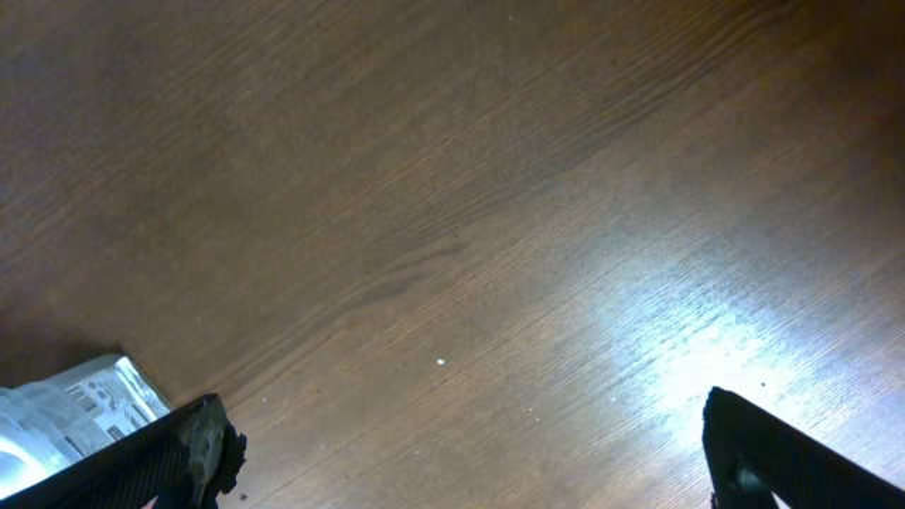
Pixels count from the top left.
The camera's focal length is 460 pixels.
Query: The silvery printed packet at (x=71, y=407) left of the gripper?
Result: yes
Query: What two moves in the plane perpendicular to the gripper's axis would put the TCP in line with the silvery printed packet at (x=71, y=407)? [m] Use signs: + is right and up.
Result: (-0.215, -0.116)
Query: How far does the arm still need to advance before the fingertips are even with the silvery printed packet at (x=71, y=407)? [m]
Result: 0.125
